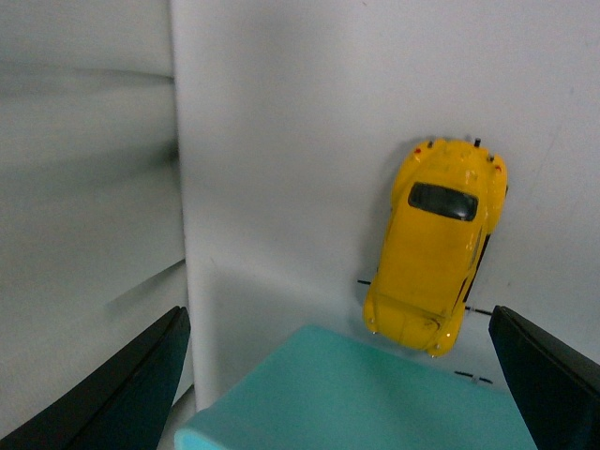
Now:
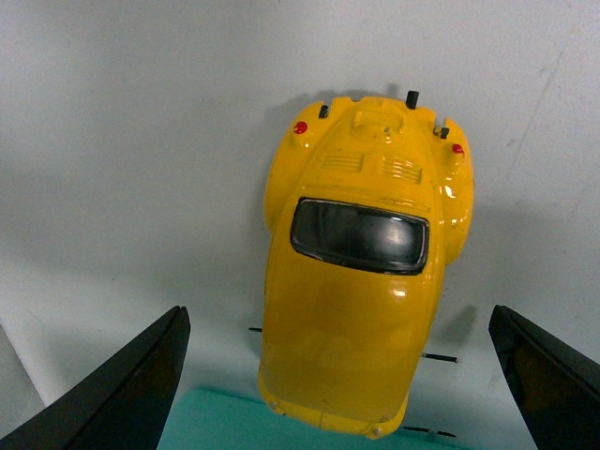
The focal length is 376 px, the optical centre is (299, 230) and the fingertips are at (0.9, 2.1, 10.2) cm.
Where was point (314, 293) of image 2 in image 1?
[416, 227]
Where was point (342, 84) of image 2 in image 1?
[441, 133]
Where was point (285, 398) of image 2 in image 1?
[385, 298]
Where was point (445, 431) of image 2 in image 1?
[485, 377]
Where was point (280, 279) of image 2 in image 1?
[400, 220]
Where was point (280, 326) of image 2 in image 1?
[395, 243]
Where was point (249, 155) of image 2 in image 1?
[384, 167]
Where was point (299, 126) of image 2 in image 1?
[416, 150]
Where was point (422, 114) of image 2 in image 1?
[481, 150]
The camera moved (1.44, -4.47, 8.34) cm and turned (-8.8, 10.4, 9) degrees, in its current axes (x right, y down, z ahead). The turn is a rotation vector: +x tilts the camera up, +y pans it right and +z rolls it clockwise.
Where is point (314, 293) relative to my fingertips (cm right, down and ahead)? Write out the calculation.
Same point in image 1: (416, 227)
Lens distortion: small
Without the rotation = (416, 227) rotated by (8.8, -10.4, -9) degrees = (339, 157)
Parallax in y = 157 − 293 = -136 px
Pixels from centre = 157 − 230 = -73 px
Depth = (focal length × move down − pixels from centre × move ahead) / parallax = (376 × (-4.47) − (-73) × 8.34) / (-136) = (-1680.72 − (-608.82)) / (-136) = -1071.9 / (-136) = 7.9 cm
Right of the camera = (x − centre x) × depth / focal length = (314 − 299) × 7.9 / 376 = 0.3 cm
Down from the camera = (y − centre y) × depth / focal length = (293 − 230) × 7.9 / 376 = 1.3 cm
Offset = (right, down, depth) − fingertips = (0.3, 1.3, 7.9) − (0.9, 2.1, 10.2) = (-0.6, -0.8, -2.3) cm
Is that point where the fingertips would close? no
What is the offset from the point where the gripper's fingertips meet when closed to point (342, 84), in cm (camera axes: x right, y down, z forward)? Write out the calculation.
Same point in image 1: (441, 133)
Lens distortion: small
Without the rotation = (441, 133) rotated by (8.8, -10.4, -9) degrees = (352, 58)
Parallax in y = 58 − 84 = -26 px
Pixels from centre = 58 − 230 = -172 px
Depth = (focal length × move down − pixels from centre × move ahead) / parallax = (376 × (-4.47) − (-172) × 8.34) / (-26) = (-1680.72 − (-1434.48)) / (-26) = -246.24 / (-26) = 9.5 cm
Right of the camera = (x − centre x) × depth / focal length = (342 − 299) × 9.5 / 376 = 1.1 cm
Down from the camera = (y − centre y) × depth / focal length = (84 − 230) × 9.5 / 376 = -3.7 cm
Offset = (right, down, depth) − fingertips = (1.1, -3.7, 9.5) − (0.9, 2.1, 10.2) = (0.2, -5.8, -0.7) cm
Is that point where the fingertips would close? no
